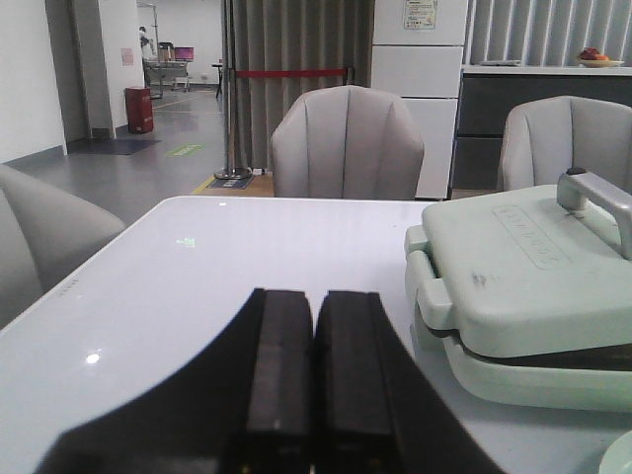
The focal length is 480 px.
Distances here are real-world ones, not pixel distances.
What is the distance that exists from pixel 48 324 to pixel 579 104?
1360 mm

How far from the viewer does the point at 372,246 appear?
0.719 meters

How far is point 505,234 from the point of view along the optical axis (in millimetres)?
444

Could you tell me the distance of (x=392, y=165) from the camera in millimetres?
1551

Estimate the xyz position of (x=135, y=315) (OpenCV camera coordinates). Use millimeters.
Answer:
(-195, 108, 523)

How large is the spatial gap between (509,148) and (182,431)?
52.32 inches

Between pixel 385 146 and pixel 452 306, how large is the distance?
1.236m

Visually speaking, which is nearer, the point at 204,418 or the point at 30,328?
the point at 204,418

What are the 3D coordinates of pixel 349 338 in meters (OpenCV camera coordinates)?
(0.006, 0.023, 0.092)

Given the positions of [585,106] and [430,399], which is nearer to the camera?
[430,399]

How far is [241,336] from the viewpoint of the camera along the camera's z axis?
0.092m

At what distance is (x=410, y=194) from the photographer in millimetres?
1515

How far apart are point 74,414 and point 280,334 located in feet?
1.197

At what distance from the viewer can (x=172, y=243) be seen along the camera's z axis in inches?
28.23

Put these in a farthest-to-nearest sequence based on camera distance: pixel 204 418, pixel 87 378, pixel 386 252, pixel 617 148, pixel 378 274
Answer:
1. pixel 617 148
2. pixel 386 252
3. pixel 378 274
4. pixel 87 378
5. pixel 204 418

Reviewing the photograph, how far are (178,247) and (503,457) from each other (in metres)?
0.508

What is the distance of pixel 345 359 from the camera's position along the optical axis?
0.085m

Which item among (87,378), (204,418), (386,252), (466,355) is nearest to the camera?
(204,418)

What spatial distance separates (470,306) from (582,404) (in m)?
0.105

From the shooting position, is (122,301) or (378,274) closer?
(122,301)

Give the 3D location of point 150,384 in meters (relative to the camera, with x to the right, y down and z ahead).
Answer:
(-0.142, 0.144, 0.415)

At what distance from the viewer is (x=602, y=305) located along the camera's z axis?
0.328 metres

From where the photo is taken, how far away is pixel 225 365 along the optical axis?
81 millimetres
